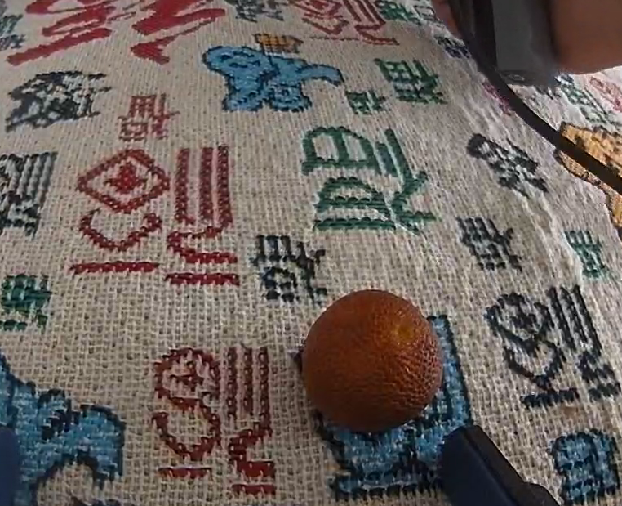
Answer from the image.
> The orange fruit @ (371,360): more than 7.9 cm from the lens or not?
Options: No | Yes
Yes
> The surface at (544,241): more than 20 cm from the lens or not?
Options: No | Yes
No
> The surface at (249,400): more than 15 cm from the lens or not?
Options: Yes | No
No
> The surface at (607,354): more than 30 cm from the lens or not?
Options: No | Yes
No
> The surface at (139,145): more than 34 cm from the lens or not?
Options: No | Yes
No
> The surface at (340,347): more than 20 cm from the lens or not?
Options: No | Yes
No
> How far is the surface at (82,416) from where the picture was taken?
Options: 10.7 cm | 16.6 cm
10.7 cm
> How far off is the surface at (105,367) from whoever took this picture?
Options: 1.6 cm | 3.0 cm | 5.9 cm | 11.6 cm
11.6 cm
